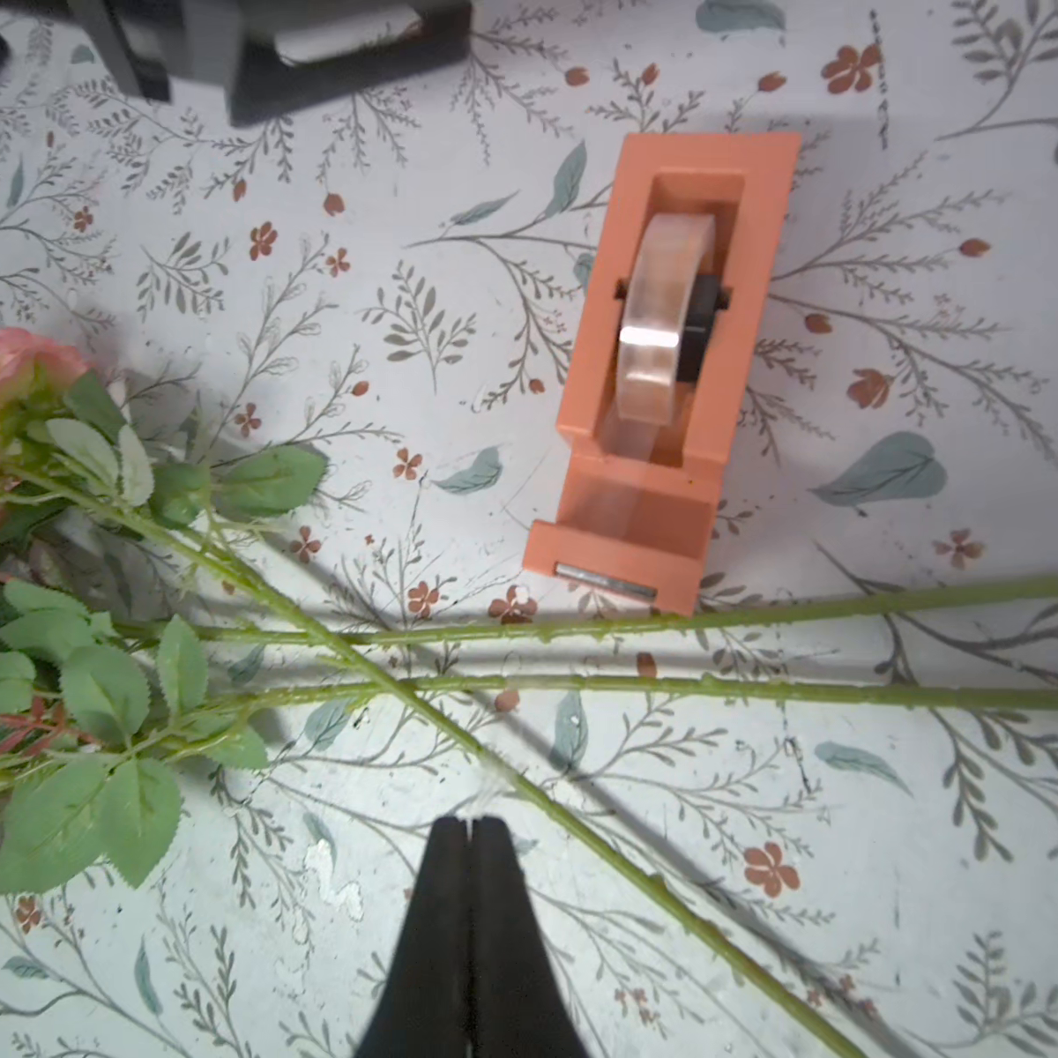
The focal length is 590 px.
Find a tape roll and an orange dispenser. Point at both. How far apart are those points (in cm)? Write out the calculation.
Tape roll: pixel (674, 251), depth ≈ 14.0 cm
Orange dispenser: pixel (662, 354), depth ≈ 14.1 cm
Offset across the image ≈ 2.3 cm
Depth offset = 14.1 - 14.0 = 0.1 cm
Total distance = √(offset across the image² + depth offset²) = √(2.3² + 0.1²) = 2.3 cm
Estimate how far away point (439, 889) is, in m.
0.077
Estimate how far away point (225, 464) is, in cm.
27.0
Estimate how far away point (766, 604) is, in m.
0.185
